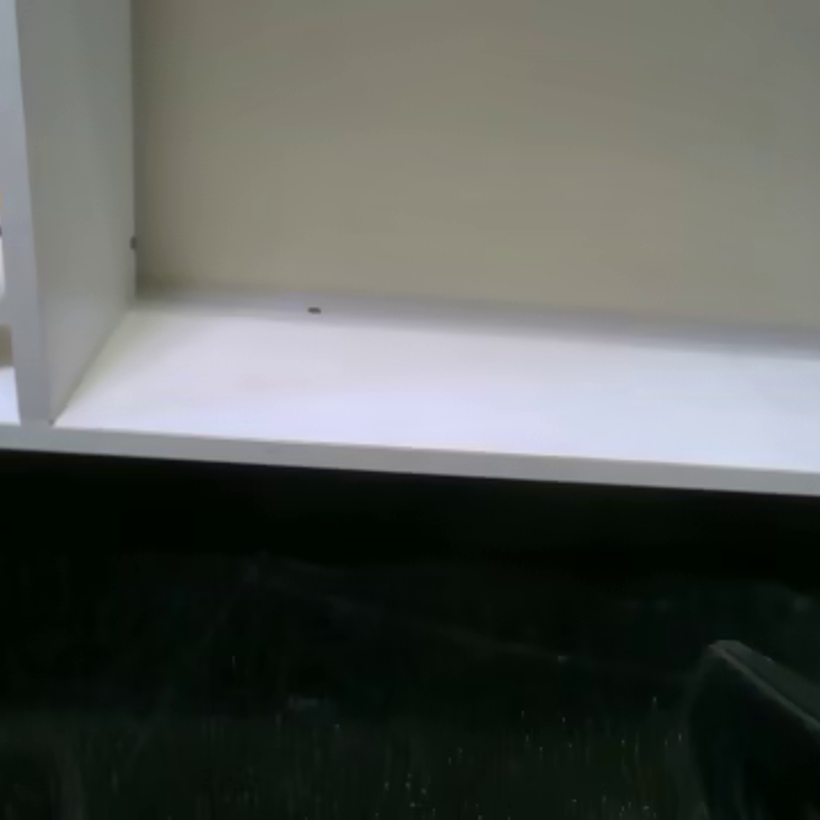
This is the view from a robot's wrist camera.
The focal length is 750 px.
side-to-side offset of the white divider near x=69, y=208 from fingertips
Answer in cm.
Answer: 11.6cm left
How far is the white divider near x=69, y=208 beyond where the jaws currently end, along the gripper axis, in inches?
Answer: 9.5in
